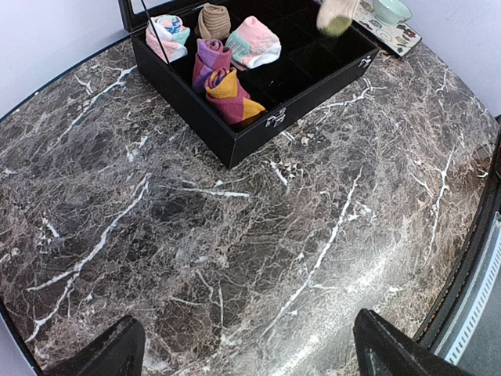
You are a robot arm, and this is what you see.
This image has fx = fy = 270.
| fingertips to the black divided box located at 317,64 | 44.0 cm |
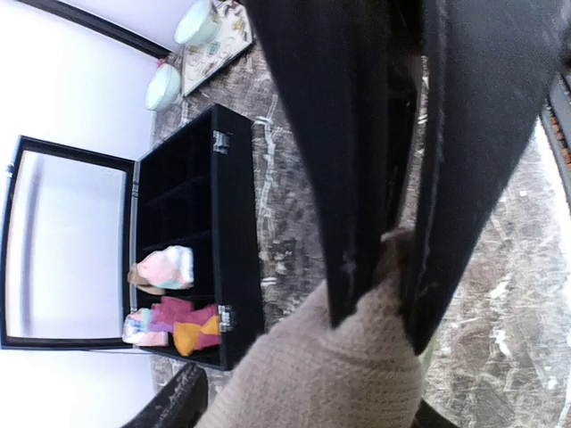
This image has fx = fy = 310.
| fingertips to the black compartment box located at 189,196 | 39.4 cm |
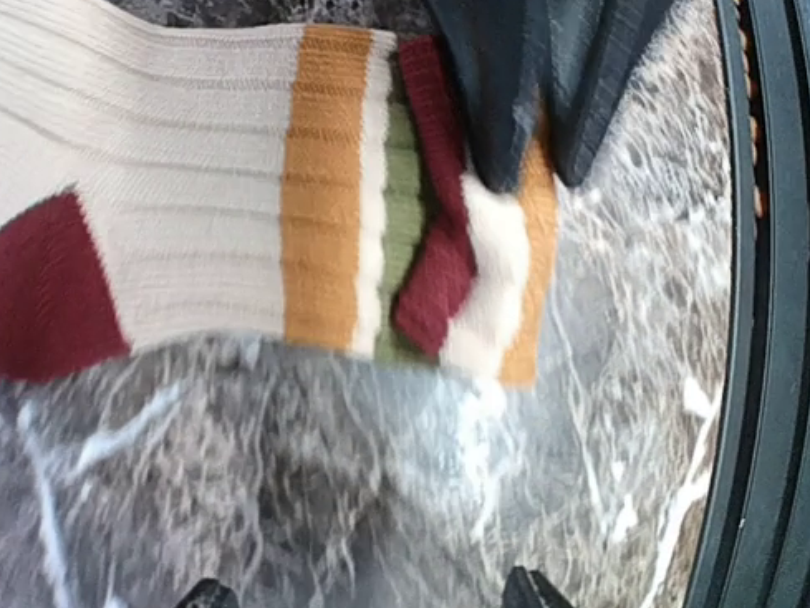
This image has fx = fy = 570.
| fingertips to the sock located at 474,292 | 6.5 cm |
